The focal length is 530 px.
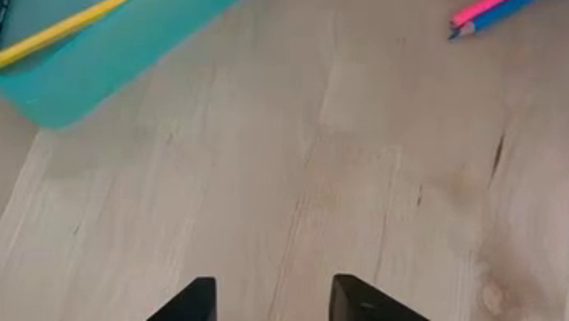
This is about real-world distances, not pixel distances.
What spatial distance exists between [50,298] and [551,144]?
0.918 feet

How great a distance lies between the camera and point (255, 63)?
0.306 metres

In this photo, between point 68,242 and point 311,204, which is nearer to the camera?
point 68,242

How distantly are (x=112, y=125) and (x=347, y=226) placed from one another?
0.135 metres

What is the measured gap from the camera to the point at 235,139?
28.7 centimetres

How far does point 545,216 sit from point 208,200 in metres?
0.179

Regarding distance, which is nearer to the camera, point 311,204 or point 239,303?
point 239,303

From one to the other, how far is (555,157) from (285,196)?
15.2 centimetres

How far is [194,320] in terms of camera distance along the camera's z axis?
78 millimetres

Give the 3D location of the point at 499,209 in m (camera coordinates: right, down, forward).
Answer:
(0.112, 0.027, 0.296)

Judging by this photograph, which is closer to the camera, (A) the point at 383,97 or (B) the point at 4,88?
(B) the point at 4,88

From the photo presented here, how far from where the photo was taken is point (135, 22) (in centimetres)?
24.5

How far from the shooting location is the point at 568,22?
34.8 cm

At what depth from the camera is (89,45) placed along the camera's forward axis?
9.03 inches

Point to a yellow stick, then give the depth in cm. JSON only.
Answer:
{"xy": [71, 20], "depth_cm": 29.2}

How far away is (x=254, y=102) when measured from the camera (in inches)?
11.67

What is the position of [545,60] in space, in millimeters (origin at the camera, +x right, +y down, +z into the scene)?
(149, -57, 336)

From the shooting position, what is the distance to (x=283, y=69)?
1.008ft
